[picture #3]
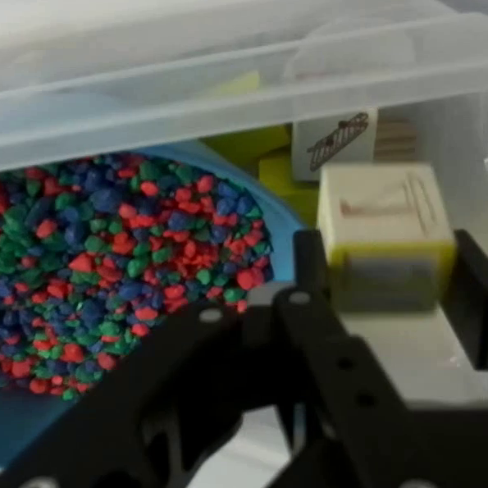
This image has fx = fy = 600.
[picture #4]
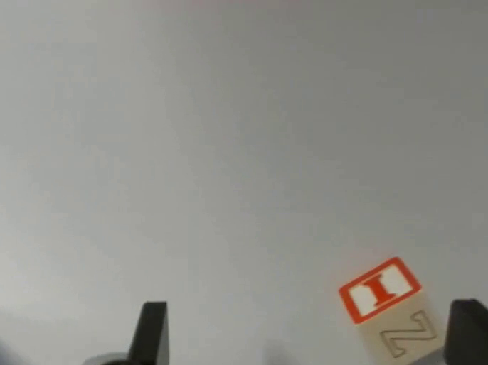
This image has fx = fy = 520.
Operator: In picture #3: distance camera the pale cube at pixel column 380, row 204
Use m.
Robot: 0.160
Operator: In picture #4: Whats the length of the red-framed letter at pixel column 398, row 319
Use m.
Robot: 0.043
